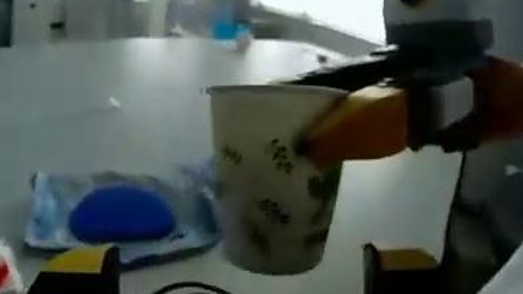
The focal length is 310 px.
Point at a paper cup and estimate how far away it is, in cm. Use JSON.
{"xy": [275, 199], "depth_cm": 12.1}
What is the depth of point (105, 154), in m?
0.410
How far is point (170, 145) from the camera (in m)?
0.470
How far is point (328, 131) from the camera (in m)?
0.111
